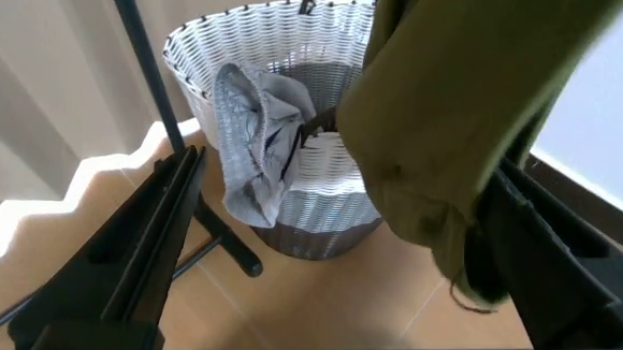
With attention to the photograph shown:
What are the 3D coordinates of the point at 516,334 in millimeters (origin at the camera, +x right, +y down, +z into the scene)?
(441, 345, 766)

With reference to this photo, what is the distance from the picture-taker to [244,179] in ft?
1.459

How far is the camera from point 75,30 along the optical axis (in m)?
0.622

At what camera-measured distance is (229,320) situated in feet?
2.359

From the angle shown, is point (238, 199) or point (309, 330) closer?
point (238, 199)

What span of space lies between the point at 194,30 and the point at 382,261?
0.616 m

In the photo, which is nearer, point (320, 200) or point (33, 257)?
point (320, 200)

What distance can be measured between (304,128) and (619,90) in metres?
0.732

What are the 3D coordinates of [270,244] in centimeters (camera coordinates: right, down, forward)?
(-9.7, 15.6, 79.3)

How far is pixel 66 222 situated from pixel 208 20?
0.583m

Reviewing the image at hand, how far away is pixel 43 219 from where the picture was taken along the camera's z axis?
0.787 m

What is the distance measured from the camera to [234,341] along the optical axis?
0.697m

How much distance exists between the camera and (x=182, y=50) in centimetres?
54.6

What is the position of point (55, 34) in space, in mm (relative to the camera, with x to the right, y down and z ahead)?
(-457, -250, 604)

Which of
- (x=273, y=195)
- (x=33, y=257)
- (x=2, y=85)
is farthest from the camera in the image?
(x=33, y=257)

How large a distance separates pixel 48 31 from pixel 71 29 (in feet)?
0.115

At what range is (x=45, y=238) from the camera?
2.513ft

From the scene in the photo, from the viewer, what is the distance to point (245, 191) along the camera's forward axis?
46.1cm

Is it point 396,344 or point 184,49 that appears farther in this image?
point 396,344

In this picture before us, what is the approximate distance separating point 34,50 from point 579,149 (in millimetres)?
1179

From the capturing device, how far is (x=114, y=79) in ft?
2.433

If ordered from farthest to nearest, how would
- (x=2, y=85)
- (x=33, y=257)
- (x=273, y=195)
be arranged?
1. (x=33, y=257)
2. (x=2, y=85)
3. (x=273, y=195)

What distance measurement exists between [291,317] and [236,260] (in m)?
0.171
